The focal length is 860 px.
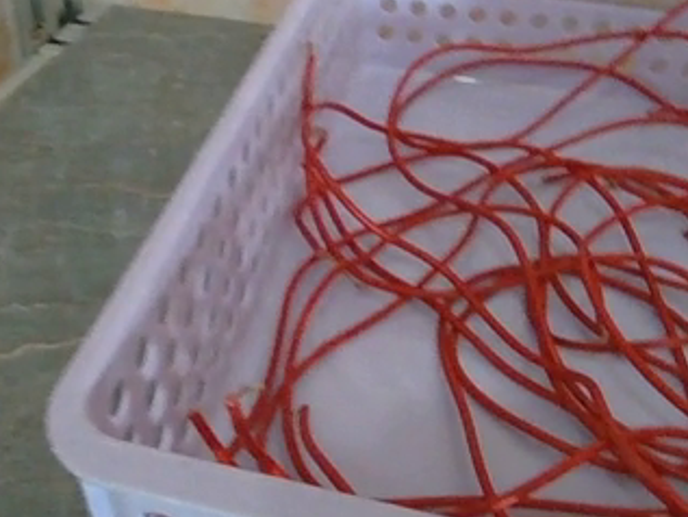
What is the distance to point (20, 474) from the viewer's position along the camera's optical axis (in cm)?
25.0

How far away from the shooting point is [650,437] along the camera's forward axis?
26.1 centimetres

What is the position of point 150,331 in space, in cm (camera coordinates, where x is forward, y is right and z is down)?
(19.9, -4.6, 1.7)

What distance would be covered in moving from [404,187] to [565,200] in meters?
0.07

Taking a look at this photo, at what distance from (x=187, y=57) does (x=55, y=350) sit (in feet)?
0.73

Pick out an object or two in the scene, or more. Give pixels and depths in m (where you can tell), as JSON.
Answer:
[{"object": "basket", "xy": [304, 511], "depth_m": 0.155}, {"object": "red cables", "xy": [608, 283]}]

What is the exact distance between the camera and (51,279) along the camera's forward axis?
0.32 metres

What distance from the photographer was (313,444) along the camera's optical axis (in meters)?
0.25

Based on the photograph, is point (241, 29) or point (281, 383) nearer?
point (281, 383)

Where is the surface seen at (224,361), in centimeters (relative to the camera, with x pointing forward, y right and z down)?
(26.2, -3.7, 3.2)

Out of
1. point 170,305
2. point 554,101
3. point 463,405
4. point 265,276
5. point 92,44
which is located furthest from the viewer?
point 92,44

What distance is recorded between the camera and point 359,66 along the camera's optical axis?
0.43m

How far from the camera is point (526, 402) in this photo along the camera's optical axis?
0.28m

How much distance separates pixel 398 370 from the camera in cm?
28.6

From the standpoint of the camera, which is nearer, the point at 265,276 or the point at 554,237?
the point at 265,276

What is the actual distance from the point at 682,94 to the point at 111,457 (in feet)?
1.17

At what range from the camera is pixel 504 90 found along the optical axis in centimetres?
43.0

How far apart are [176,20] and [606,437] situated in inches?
13.96
